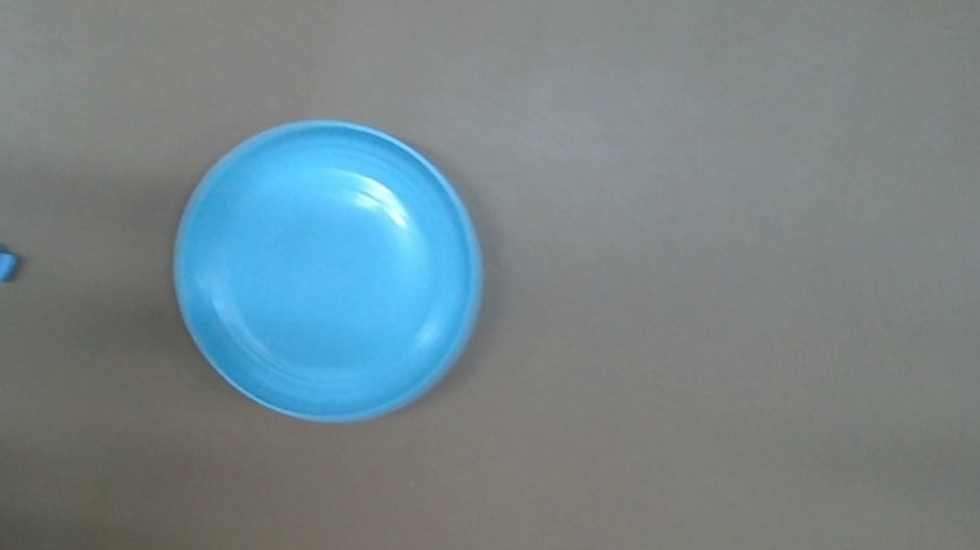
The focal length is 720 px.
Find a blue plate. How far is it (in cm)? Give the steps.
Pixel: (329, 277)
Edges: (176, 271), (480, 271)
Apparent size = 480 - 176 = 304 px
Physical size ≈ 19.9 cm
Distance from the camera = focal length × physical size / apparent size = 720 × 19.9 / 304 = 47.1 cm
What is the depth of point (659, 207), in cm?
47.6
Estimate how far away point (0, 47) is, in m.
0.468
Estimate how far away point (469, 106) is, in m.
0.467
